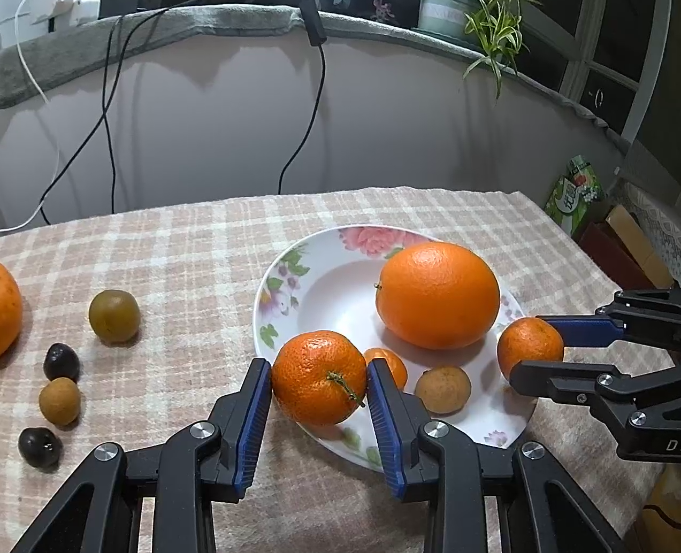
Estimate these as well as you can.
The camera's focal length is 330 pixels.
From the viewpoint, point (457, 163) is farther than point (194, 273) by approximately 35.3 centimetres.
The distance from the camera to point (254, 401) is 9.2 centimetres.
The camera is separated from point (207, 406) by 15.6 centimetres.
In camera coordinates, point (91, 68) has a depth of 24.7 centimetres.
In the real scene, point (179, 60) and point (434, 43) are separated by 35.7 centimetres, point to point.
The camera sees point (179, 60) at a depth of 30.1 centimetres.
